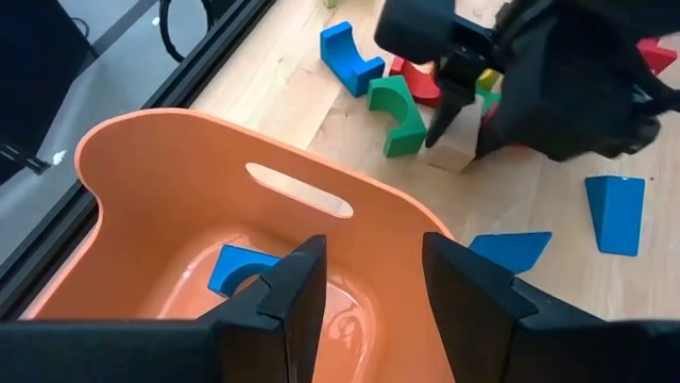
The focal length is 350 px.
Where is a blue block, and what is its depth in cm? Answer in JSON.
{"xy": [355, 70], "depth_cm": 29.6}
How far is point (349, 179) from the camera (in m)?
0.151
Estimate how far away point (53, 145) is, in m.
1.179
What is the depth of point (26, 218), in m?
1.068
